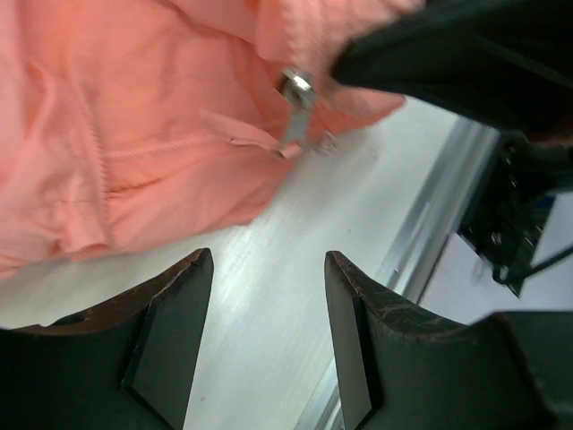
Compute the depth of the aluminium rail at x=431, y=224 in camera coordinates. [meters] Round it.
0.31 m
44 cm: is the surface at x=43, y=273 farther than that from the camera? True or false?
false
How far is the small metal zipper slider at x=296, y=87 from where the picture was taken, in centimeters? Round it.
10 cm
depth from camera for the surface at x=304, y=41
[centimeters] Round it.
10 cm
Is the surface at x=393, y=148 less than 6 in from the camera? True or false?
false
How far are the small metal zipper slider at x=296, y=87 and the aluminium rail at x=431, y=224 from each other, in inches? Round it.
10 in
